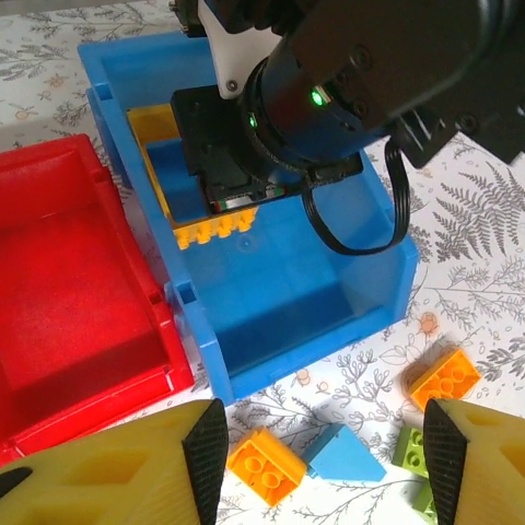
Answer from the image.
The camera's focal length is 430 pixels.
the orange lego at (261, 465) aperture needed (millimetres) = 50
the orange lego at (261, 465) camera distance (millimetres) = 296
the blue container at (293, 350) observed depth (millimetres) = 297
